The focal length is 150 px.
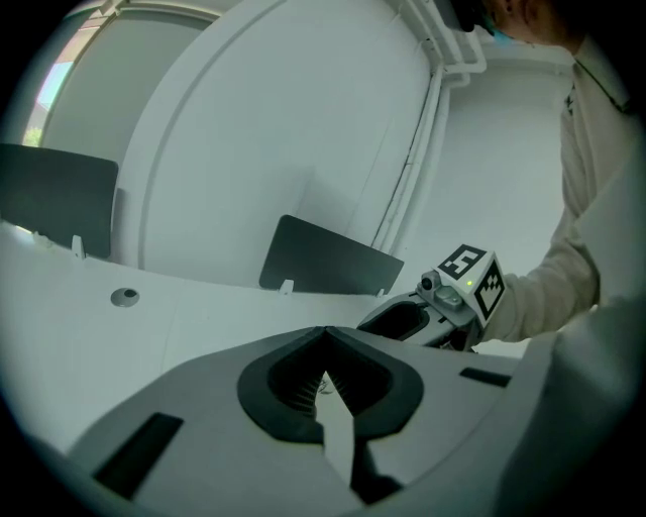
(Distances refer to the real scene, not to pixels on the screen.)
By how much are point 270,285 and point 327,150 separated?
1.734ft

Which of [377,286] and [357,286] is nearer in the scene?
[357,286]

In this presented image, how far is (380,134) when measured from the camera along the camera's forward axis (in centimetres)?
61.7

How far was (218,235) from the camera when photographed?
42.0 centimetres

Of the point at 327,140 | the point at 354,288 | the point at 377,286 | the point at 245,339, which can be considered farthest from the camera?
the point at 377,286

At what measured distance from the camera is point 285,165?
456mm

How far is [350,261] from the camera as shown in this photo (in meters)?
0.609

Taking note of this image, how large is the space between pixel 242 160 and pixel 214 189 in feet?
0.394

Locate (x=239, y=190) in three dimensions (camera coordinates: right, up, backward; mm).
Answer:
(-255, 198, -410)

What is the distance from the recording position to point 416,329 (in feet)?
0.504

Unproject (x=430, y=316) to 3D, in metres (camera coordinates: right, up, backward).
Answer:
(0.130, -0.075, -0.157)

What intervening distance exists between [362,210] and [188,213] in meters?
0.712

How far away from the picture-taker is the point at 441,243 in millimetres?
849

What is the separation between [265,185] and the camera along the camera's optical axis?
44.8 cm

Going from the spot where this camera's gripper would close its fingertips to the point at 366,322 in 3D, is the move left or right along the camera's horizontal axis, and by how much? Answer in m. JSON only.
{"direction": "right", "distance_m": 0.055}

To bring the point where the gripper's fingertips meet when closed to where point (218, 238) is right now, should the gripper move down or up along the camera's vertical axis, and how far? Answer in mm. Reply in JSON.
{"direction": "up", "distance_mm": 106}

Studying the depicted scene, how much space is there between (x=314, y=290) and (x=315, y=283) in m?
0.033

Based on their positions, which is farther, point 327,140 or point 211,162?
point 327,140

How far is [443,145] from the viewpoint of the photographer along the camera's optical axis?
0.841 metres

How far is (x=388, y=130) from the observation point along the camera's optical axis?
63.2 centimetres

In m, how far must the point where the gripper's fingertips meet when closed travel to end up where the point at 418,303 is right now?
0.149

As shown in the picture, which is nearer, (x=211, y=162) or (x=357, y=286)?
(x=211, y=162)

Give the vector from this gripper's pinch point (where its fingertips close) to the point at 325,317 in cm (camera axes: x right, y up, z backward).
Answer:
(-0.3, -14.3, -35.1)

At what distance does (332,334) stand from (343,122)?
2.352 ft

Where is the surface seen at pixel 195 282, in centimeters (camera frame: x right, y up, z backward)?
(-35.4, -7.4, -34.5)

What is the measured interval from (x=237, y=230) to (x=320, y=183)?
346 millimetres

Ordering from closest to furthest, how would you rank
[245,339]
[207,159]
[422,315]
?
[422,315] → [245,339] → [207,159]
